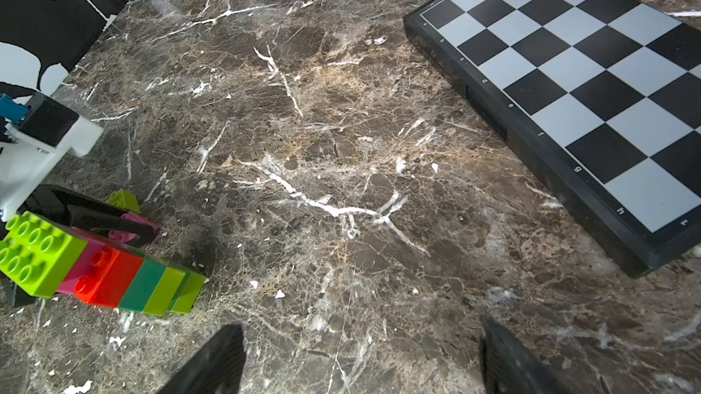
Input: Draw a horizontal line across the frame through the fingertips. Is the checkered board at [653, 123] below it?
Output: no
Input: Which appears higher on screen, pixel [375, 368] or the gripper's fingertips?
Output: the gripper's fingertips
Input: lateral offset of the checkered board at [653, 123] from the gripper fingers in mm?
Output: right 190
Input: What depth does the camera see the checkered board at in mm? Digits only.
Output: 199
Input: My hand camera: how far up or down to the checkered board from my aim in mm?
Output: up 19
